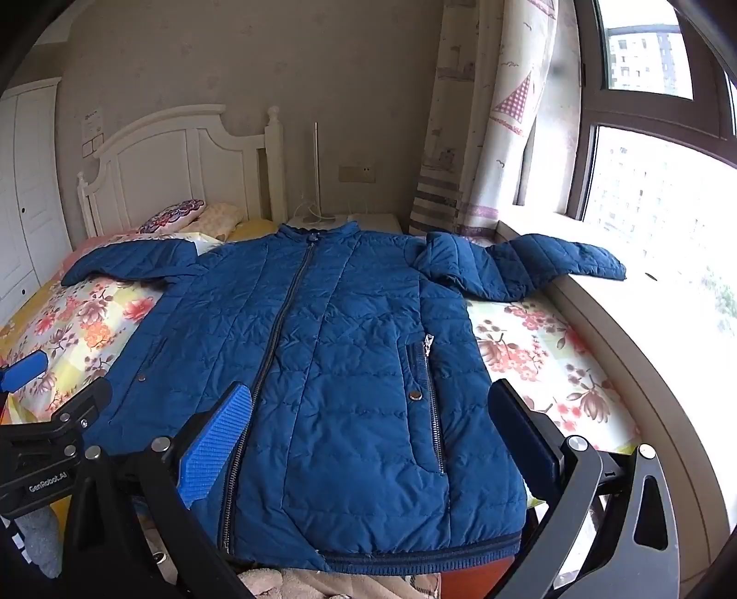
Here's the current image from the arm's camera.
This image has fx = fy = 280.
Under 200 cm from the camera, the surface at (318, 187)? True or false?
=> True.
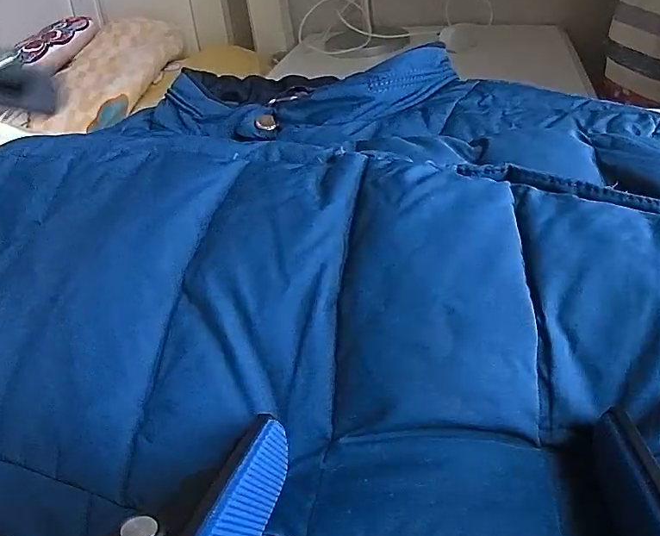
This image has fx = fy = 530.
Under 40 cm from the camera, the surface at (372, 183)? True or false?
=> True.
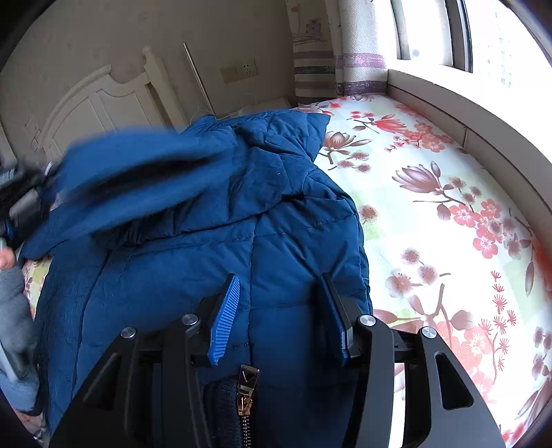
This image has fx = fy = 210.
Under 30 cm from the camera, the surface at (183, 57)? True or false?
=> False.
